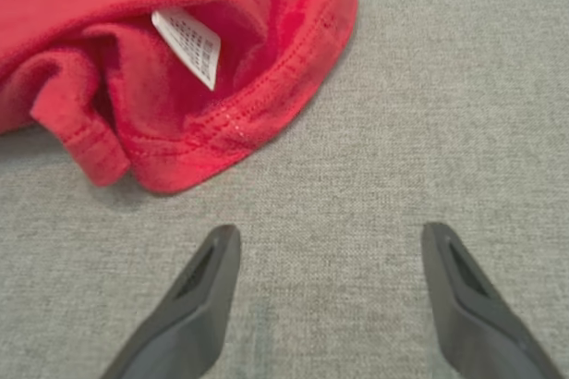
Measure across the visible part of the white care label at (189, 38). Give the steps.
True size ≈ 2.3 cm
Opposite edges: (161, 10), (216, 65)
Size in pixels = √((216 − 161)² + (65 − 10)²) = 78 px
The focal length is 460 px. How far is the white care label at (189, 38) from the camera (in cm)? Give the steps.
Distance = focal length × true size ÷ size in pixels = 460 × 2.3 ÷ 78 = 13.6 cm
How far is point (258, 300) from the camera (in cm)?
12.6
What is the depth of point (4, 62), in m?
0.13
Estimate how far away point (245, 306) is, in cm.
12.6
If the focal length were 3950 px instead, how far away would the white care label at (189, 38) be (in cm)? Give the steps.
Distance = focal length × true size ÷ size in pixels = 3950 × 2.3 ÷ 78 = 116.5 cm
